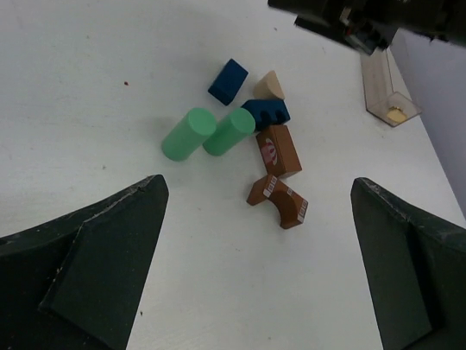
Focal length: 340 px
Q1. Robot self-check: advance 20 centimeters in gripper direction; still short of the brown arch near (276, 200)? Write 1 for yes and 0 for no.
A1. 0

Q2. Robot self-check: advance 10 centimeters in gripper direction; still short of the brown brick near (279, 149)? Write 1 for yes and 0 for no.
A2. 1

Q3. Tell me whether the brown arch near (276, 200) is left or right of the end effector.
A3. right

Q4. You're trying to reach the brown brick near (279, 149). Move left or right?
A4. right

